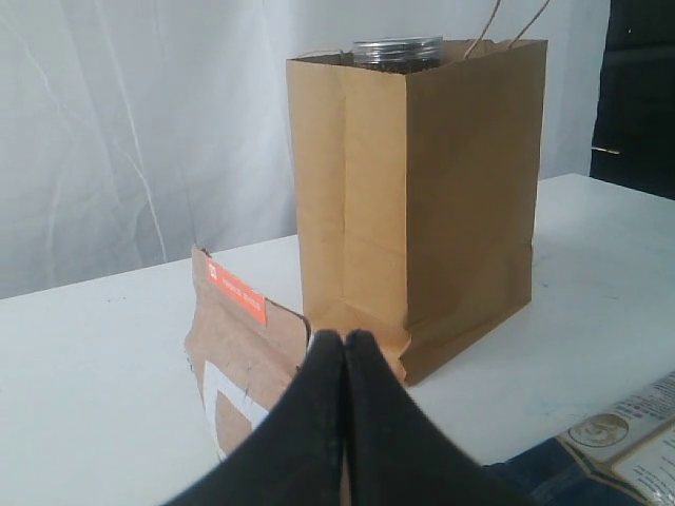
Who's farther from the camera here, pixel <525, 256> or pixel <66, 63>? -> pixel <66, 63>
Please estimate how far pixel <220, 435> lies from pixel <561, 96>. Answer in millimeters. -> 928 millimetres
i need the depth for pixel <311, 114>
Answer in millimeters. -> 409 millimetres
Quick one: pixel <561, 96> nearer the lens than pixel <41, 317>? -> no
